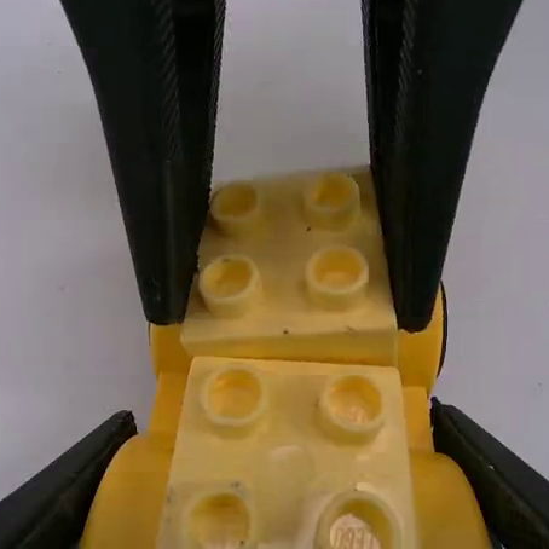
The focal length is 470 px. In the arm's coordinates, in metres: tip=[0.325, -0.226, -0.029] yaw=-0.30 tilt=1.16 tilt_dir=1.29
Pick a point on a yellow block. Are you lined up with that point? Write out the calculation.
Yellow block: pixel (292, 457)
Spot straight below the gripper: (284, 434)
Error right in the picture ≈ 0.003 m
Error up in the picture ≈ -0.015 m
Picture right, in the arm's axes = (cos(yaw), sin(yaw)) = (cos(-0.30), sin(-0.30)) = (0.955, -0.296)
Picture up, in the arm's axes = (-sin(yaw), cos(yaw)) = (0.296, 0.955)
Move = error right × picture right + error up × picture up = 0.003 × (0.955, -0.296) + (-0.015) × (0.296, 0.955) = (-0.002, -0.015) m
Target = tip + move = (0.325, -0.226) + (-0.002, -0.015) = (0.323, -0.241) m
Length of the move = √((-0.002)² + (-0.015)²) = 0.015 m
Lined up (within 0.02 m)? 0.015 < 0.02, so yes
